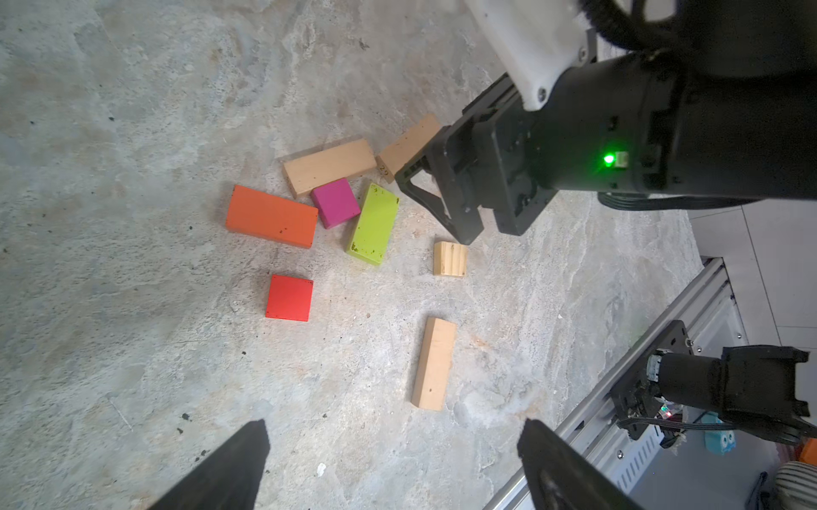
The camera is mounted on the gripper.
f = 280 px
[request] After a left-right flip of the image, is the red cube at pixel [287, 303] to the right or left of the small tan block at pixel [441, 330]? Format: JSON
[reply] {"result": "right"}
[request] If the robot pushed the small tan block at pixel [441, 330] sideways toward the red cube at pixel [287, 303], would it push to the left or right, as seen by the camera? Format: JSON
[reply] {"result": "left"}
